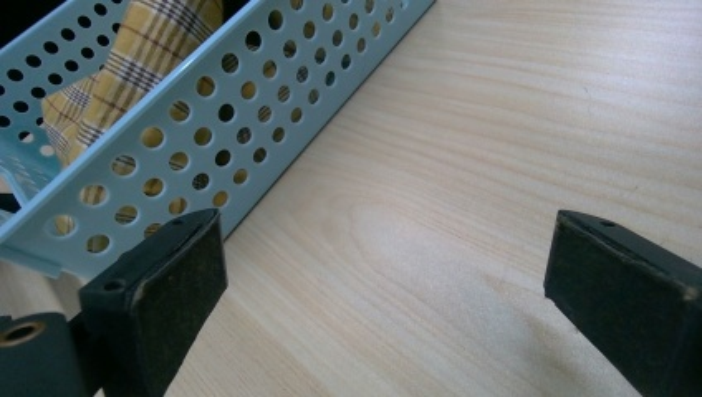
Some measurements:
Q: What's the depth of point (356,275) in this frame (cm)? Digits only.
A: 15.9
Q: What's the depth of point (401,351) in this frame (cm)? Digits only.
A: 13.6
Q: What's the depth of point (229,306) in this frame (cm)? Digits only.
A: 17.2
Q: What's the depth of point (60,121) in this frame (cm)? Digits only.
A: 23.6
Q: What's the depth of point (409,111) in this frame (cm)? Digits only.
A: 20.2
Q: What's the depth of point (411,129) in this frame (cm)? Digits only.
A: 19.5
